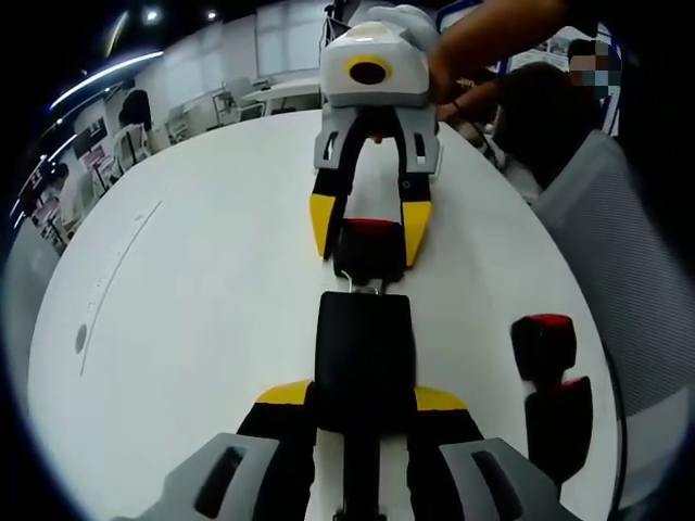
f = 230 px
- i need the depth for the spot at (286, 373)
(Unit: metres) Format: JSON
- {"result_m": 0.129}
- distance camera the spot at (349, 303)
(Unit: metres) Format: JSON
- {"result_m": 0.120}
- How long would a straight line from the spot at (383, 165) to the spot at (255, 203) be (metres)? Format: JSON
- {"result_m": 0.174}
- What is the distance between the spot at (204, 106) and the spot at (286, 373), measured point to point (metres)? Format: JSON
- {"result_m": 4.552}
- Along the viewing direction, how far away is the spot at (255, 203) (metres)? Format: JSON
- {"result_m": 0.234}
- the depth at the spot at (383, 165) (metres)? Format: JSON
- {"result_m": 0.285}
